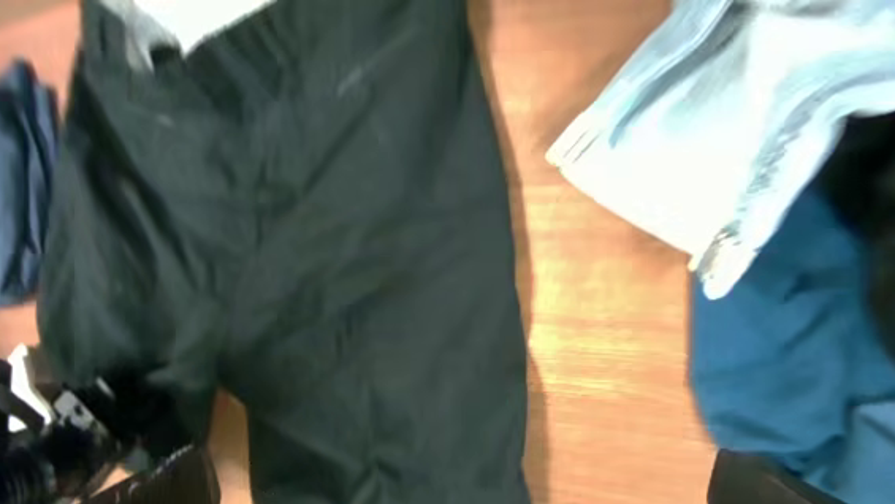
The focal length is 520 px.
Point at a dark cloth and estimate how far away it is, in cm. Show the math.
Location: (13, 103)
Edge pixels: (15, 64), (15, 303)
Size in pixels = 303 − 64 = 239 px
Physical size ≈ 26.7 cm
Distance from the camera = focal length × physical size ÷ size in pixels = 520 × 26.7 ÷ 239 = 58.1 cm
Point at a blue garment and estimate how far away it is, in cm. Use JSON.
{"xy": [813, 403], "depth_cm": 30.2}
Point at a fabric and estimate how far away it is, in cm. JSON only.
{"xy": [281, 262], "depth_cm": 45.1}
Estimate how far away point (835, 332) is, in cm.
28.7
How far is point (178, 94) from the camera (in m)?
0.460
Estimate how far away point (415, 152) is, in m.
0.406
